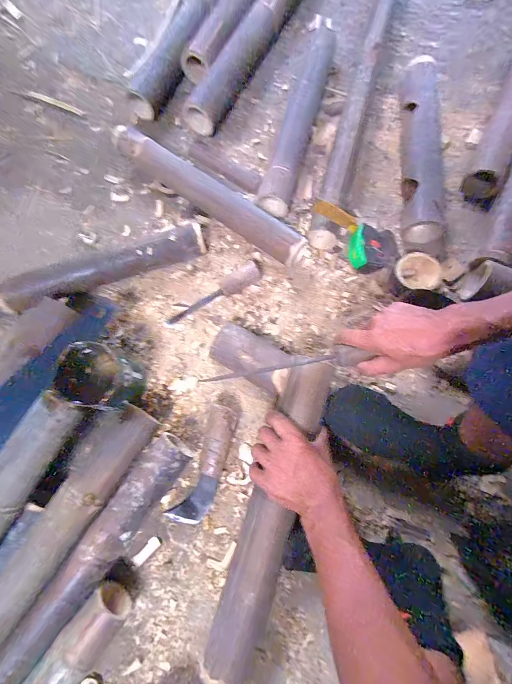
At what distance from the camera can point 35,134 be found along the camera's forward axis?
2.364 ft

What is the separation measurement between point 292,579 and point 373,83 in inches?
40.38

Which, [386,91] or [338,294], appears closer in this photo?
[338,294]

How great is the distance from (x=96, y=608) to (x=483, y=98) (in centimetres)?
124.4

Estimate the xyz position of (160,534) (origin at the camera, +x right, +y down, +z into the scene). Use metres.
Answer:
(-0.155, 0.312, 0.499)

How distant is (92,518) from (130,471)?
0.271 ft

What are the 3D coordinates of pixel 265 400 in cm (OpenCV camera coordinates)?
(1.7, 10.6, 55.4)

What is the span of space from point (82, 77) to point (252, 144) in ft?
1.575

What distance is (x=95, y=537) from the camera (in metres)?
0.440

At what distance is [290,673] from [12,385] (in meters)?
0.597

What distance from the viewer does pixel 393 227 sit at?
0.645 meters

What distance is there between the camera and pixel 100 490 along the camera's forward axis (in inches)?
17.39

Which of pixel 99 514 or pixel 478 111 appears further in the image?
pixel 478 111

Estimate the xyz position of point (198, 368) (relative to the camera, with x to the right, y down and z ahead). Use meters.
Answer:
(-0.107, 0.050, 0.576)

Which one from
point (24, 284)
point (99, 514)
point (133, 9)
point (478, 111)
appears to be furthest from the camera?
point (133, 9)

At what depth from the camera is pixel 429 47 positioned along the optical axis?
0.752 metres

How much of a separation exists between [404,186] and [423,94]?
28.5 cm

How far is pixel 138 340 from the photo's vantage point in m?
0.586

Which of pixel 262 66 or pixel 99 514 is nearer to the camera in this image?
pixel 99 514

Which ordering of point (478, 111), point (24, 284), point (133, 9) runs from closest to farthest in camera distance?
point (24, 284)
point (478, 111)
point (133, 9)

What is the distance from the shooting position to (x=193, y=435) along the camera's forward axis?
0.541 metres

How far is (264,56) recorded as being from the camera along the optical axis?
727mm

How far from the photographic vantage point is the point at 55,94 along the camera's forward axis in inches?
29.78
